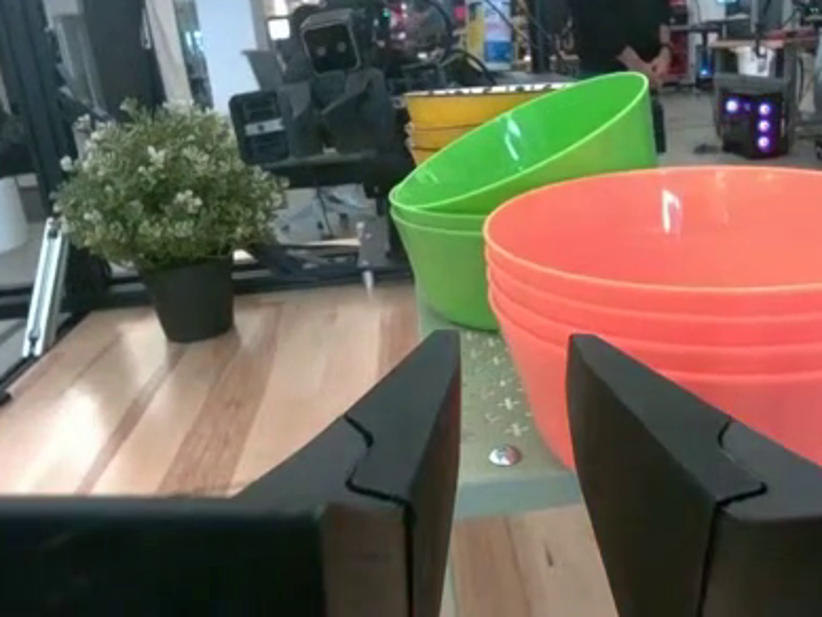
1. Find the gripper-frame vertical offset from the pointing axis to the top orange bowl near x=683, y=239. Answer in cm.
2.6 centimetres down
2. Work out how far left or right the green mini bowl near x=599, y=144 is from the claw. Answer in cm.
4.4 centimetres right
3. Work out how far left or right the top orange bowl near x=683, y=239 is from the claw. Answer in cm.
7.1 centimetres right
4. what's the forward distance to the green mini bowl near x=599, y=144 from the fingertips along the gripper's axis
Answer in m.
0.152 metres
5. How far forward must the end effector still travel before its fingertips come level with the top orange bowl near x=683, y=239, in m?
0.128 metres
